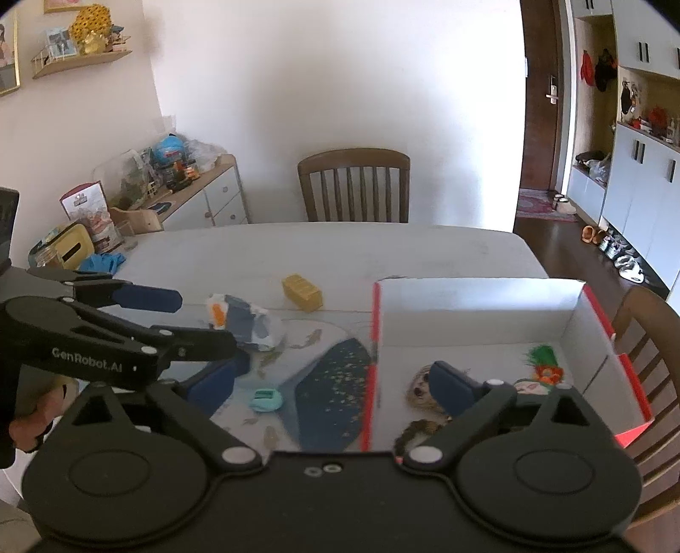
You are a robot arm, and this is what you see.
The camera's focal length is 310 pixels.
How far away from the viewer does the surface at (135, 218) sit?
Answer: ~837 millimetres
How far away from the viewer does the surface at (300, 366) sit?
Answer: ~409 millimetres
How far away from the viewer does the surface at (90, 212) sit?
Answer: ~710 millimetres
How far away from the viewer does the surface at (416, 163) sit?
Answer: ~1223 millimetres
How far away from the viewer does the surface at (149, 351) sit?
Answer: ~120 millimetres
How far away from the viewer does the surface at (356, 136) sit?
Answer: ~1187 millimetres
